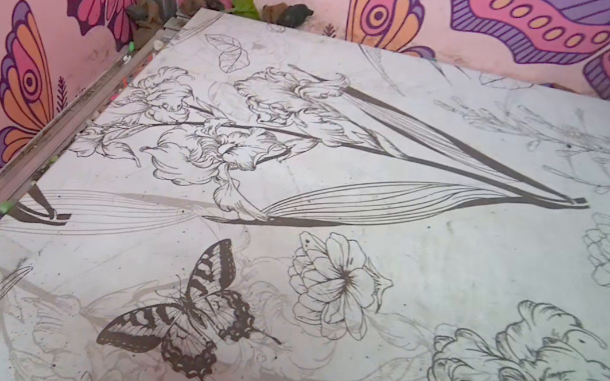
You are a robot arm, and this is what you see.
(1) How far is the point at <190, 255> located from the counter at <317, 344>? Round it. Don't use digits.
Solution: Three inches
(2) How far is the point at <516, 164> located from the point at <595, 35>? Round it. Don't use digits.
Solution: Six inches
(3) How far is the point at <376, 127> located from the point at <66, 10>? Round it. Don't use digits.
Solution: Eleven inches
(4) How far is the point at <493, 143> located from the point at <474, 354>? Round it. Don't use digits.
Solution: Seven inches
